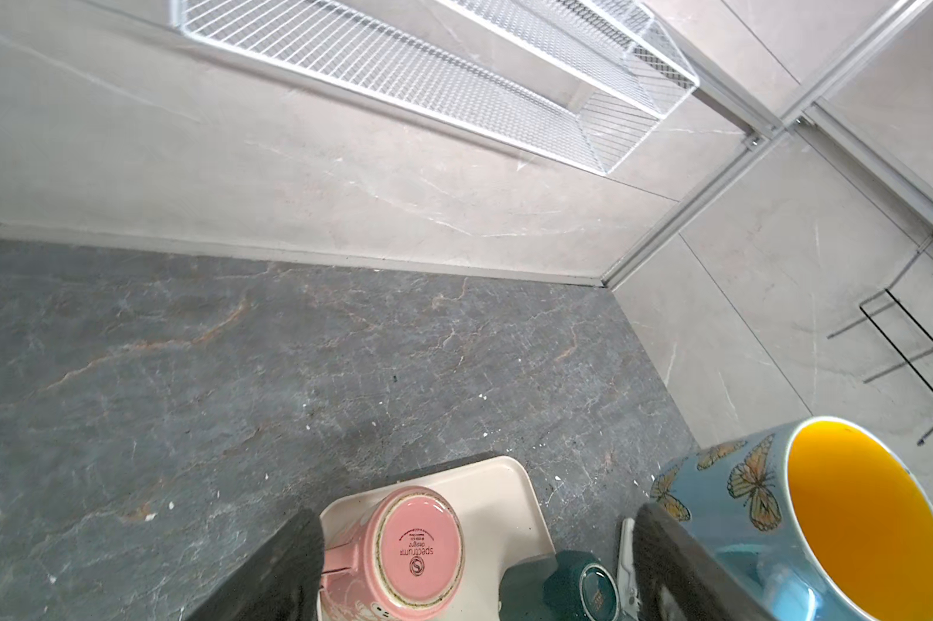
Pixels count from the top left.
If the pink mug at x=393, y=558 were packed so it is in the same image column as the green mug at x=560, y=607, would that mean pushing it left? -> no
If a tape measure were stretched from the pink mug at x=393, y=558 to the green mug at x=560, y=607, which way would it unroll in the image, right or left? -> right
